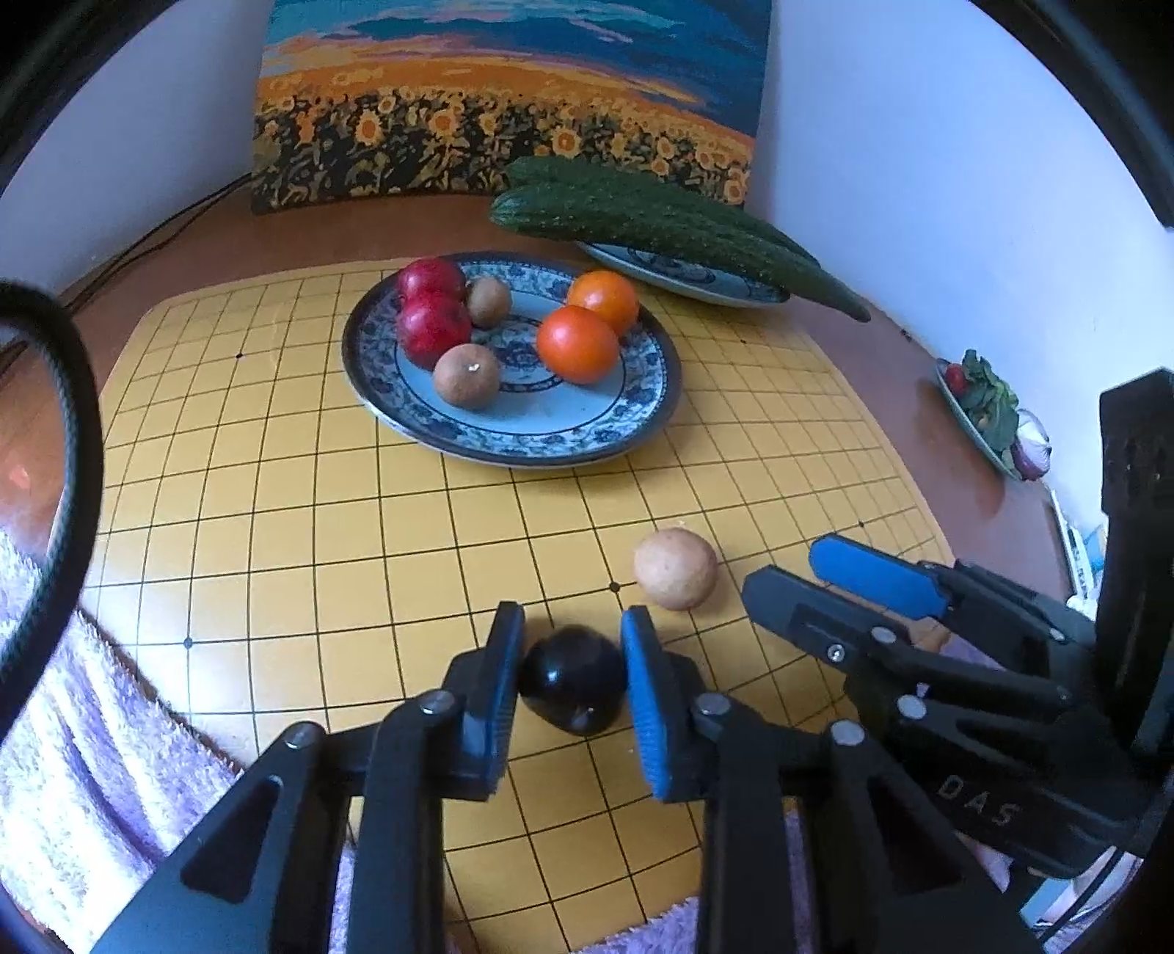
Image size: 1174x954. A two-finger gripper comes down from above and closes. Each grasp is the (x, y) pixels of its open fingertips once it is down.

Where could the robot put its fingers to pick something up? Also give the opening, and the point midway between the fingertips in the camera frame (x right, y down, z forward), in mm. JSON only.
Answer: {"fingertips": [[612, 526], [715, 630]], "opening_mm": 50, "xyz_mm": [32, 26, 144]}

